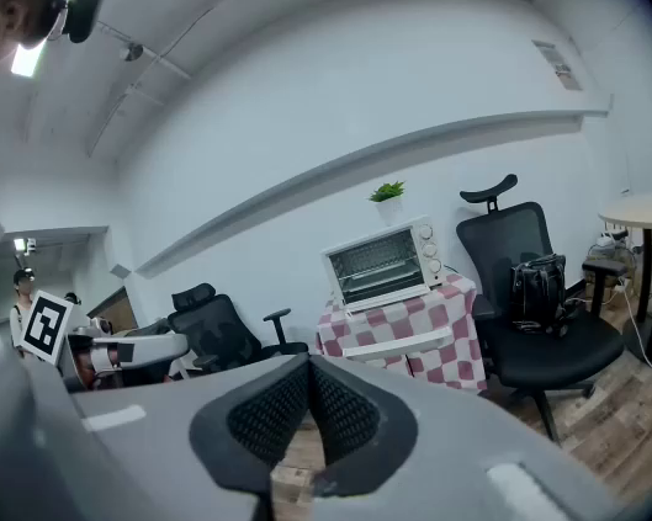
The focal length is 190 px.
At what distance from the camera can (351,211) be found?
1168 mm

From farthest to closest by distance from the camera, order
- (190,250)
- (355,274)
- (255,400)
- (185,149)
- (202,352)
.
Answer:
(190,250), (185,149), (202,352), (355,274), (255,400)

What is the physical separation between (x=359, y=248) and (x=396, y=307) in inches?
10.02

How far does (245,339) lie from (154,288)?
1565mm

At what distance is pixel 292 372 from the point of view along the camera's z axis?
84mm

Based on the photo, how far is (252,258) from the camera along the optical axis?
53.72 inches

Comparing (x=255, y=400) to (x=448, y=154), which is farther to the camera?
(x=448, y=154)

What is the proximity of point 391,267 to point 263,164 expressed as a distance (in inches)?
39.25

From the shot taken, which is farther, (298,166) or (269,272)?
(269,272)

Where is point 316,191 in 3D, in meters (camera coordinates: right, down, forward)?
(-0.061, -0.456, 1.191)

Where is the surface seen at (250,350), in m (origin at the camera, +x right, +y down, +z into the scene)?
(-0.574, 0.696, 1.276)

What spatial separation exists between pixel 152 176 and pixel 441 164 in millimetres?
2511

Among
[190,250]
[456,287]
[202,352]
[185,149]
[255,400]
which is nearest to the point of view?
[255,400]

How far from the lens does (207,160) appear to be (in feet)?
3.896

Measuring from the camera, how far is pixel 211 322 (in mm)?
1203

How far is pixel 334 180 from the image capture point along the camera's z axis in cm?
115.8

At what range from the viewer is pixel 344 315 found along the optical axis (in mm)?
712

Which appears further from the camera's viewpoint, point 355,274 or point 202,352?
point 202,352

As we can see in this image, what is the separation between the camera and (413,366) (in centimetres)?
63.0

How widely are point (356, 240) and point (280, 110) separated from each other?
1.069 meters

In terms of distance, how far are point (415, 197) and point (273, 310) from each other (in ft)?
4.208

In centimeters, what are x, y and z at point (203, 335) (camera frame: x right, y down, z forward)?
(-86.9, 53.9, 111.6)

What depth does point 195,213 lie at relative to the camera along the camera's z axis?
50.17 inches
